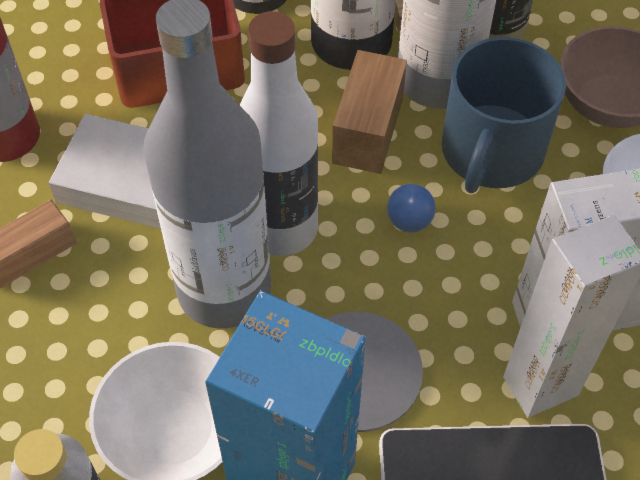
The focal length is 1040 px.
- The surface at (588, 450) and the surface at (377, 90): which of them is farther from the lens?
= surface at (377, 90)
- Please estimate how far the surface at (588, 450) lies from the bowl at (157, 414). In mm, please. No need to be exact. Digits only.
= 315
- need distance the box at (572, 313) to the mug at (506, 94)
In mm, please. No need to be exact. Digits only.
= 327
